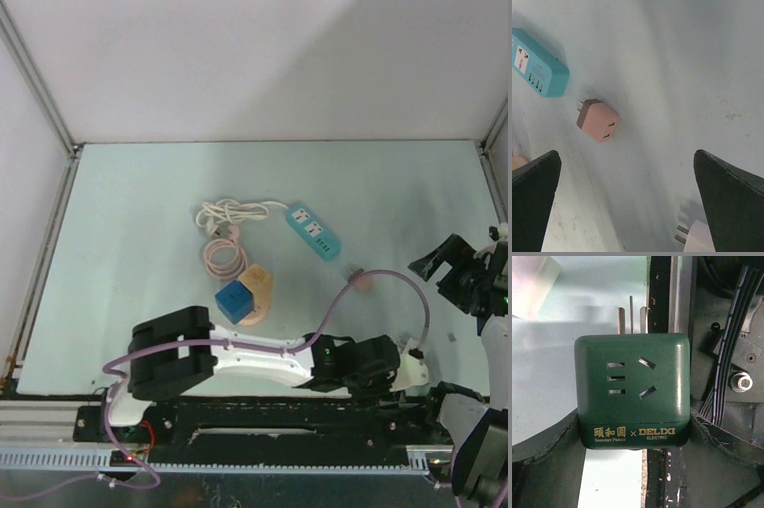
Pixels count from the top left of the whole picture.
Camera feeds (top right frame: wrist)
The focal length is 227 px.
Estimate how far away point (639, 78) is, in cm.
26.5
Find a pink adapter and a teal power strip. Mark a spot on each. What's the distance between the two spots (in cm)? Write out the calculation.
Pink adapter: at (597, 120), depth ≈ 27.8 cm
Teal power strip: at (534, 60), depth ≈ 33.0 cm
Gap across the image ≈ 13.5 cm
Depth gap = 33.0 - 27.8 = 5.2 cm
Total distance = √(gap across the image² + depth gap²) = √(13.5² + 5.2²) = 14.5 cm
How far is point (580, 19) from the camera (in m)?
0.305
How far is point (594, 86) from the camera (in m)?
0.308
